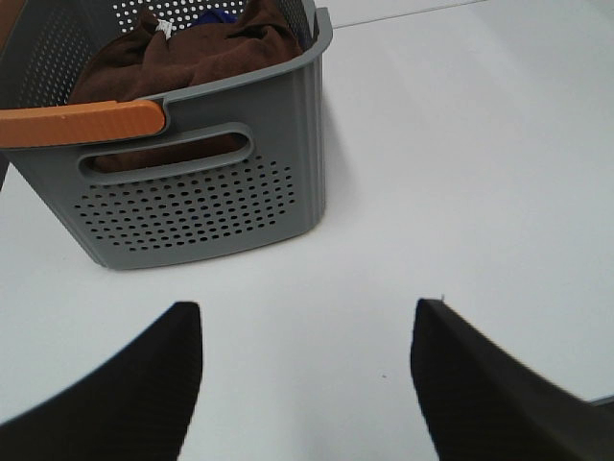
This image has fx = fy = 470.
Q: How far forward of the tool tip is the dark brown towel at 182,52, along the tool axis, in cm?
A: 42.6 cm
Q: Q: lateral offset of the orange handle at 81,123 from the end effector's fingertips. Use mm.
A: 136 mm to the left
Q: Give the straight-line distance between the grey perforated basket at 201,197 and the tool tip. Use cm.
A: 27.3 cm
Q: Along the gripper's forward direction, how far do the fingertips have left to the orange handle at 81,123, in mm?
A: 195 mm
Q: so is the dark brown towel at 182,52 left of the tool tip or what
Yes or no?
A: yes
